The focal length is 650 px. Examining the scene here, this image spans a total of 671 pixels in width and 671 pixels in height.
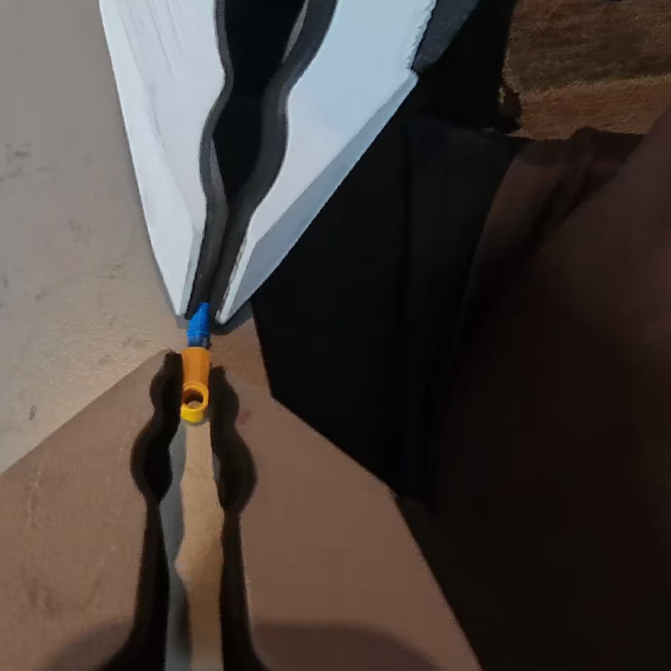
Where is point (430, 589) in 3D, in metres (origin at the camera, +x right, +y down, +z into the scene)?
(0.011, 0.031, 0.081)

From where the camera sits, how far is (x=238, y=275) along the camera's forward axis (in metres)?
0.149

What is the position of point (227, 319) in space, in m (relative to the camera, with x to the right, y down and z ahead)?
(-0.027, -0.003, 0.157)

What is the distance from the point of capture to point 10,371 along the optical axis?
5.61 inches

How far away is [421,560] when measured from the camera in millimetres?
85

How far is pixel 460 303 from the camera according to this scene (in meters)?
0.276

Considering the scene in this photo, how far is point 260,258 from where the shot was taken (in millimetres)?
150

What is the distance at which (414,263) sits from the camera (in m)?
0.276

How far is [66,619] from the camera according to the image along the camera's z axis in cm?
6.7

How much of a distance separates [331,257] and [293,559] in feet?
0.655

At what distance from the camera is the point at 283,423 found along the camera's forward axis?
0.110 metres

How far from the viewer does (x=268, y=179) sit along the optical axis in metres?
0.145

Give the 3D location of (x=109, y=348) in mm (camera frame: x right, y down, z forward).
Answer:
(-55, 3, 150)
